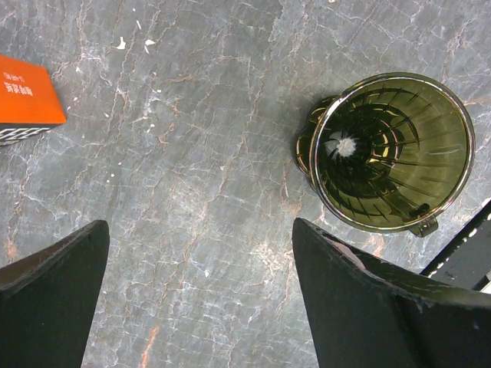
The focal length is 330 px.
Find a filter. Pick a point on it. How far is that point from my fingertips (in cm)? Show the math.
Where the fingertips would meet: at (198, 226), depth ≈ 14.9 cm
Filter: at (386, 138), depth ≈ 27.2 cm
Ahead = object depth − fingertip depth = 27.2 − 14.9 = 12.3 cm
Right of the fingertips ≈ 15.3 cm
Down from the fingertips ≈ -5.7 cm
Straight-line distance = √(ahead² + right² + down²) = √(12.3² + 15.3² + (-5.7)²) = 20.4 cm
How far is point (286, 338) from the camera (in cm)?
33.5
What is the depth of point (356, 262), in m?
0.093
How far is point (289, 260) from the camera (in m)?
0.320
